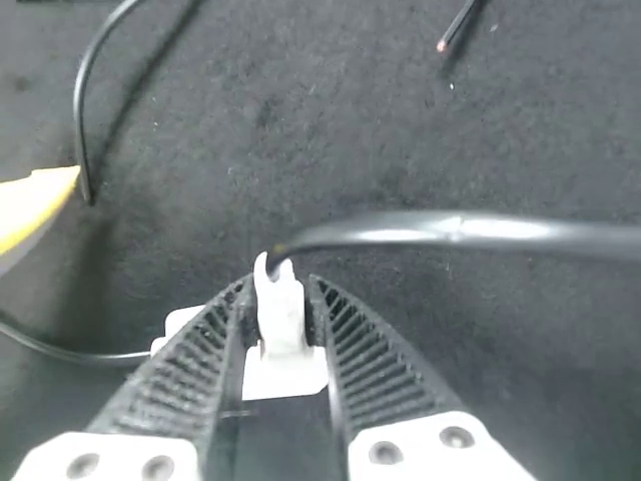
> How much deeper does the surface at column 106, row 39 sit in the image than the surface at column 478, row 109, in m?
0.025m
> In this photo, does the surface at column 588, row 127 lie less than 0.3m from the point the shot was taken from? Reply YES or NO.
YES
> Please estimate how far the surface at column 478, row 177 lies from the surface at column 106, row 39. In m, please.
0.136m
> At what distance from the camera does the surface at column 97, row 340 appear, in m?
0.156m
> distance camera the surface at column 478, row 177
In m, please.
0.137m
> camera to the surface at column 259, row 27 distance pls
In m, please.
0.152m
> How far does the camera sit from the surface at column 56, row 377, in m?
0.158m
